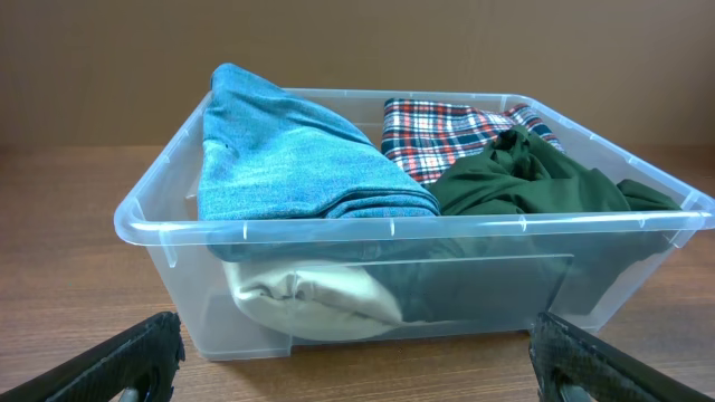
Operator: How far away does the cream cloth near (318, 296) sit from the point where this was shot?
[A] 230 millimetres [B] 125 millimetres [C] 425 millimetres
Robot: A
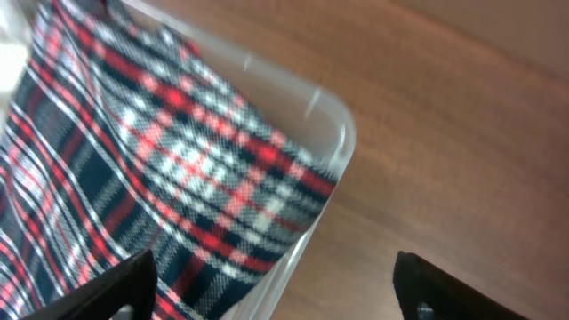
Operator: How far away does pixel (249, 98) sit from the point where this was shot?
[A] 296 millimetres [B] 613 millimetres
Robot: A
